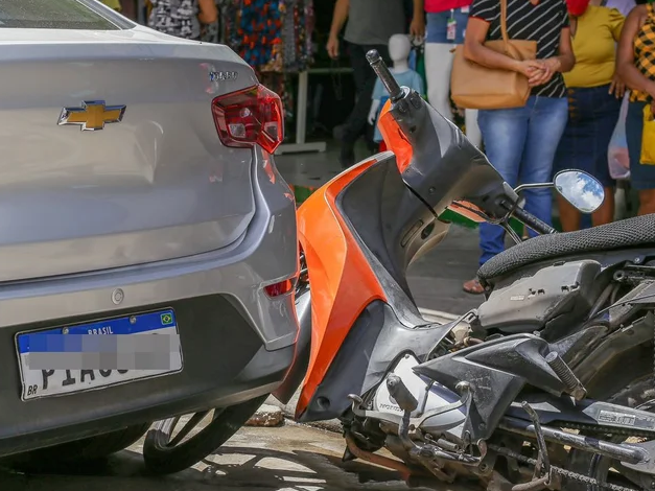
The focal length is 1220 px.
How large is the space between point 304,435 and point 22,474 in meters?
1.12

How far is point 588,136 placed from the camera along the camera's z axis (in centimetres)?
707

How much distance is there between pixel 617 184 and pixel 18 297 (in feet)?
18.6

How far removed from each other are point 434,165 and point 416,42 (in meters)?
5.10

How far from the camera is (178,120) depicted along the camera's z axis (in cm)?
308

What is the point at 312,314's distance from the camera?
3.78 m

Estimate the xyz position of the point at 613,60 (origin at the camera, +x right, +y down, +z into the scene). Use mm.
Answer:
(1590, -1031, 6910)

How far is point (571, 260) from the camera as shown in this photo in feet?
11.2

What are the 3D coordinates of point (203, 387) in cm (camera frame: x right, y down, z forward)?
(-32, 37, 313)

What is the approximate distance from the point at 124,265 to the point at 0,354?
1.28 ft

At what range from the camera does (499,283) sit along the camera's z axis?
3.64m

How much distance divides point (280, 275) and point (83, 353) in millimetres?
643

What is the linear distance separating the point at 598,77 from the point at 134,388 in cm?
456

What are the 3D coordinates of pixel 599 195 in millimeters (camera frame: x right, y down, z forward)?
(827, -151, 3776)

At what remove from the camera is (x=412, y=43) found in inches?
349

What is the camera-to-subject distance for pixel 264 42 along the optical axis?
10.7 metres

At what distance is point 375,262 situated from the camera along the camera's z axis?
12.6 ft

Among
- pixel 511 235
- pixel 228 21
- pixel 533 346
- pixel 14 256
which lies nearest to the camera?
pixel 14 256

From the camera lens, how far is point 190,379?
3090 mm

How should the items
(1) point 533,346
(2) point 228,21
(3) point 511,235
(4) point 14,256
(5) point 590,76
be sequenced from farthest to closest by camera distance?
(2) point 228,21 → (5) point 590,76 → (3) point 511,235 → (1) point 533,346 → (4) point 14,256

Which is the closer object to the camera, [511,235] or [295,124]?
[511,235]

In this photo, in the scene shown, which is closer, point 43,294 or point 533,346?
point 43,294
